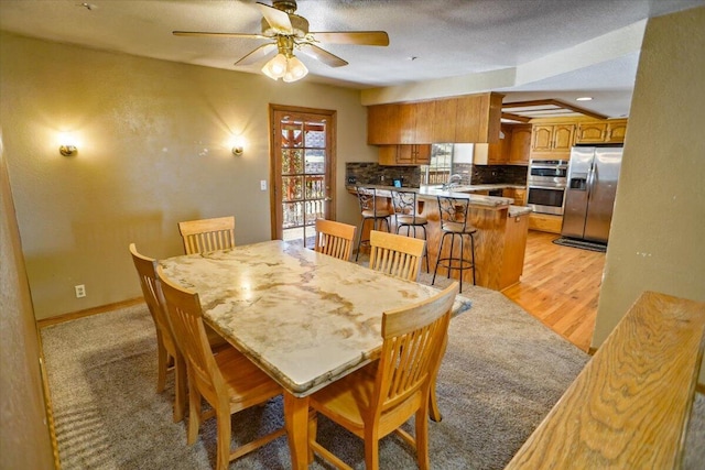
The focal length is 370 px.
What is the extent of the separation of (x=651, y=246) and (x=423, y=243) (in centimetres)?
158

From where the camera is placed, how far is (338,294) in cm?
192

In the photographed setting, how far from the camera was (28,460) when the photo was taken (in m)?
0.71

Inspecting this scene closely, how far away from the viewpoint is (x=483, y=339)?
3043 millimetres

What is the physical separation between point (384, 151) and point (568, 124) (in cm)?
348

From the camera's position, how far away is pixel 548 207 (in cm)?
694

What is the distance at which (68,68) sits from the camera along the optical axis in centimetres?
308

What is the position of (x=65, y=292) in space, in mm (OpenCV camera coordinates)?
(-2567, 512, 3334)

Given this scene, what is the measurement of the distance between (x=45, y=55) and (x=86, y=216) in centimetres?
132

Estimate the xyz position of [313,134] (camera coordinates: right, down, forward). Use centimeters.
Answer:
(-51, -131, 486)

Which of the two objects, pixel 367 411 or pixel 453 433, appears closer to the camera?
pixel 367 411

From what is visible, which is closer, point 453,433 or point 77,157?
point 453,433

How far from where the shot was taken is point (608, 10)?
222 centimetres

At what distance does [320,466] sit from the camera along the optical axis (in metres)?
1.78

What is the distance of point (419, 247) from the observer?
2238 millimetres

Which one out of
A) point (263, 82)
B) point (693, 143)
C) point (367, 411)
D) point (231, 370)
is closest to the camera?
point (367, 411)

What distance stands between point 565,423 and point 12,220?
8.75ft

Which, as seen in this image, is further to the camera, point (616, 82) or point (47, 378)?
point (616, 82)

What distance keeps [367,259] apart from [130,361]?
3171mm

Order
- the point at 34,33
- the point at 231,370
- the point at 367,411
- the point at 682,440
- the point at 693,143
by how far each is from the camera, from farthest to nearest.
the point at 34,33, the point at 693,143, the point at 231,370, the point at 367,411, the point at 682,440

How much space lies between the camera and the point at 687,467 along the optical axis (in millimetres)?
1566

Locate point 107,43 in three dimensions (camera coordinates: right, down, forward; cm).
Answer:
(-198, -155, 301)

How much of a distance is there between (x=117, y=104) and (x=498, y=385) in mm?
3860
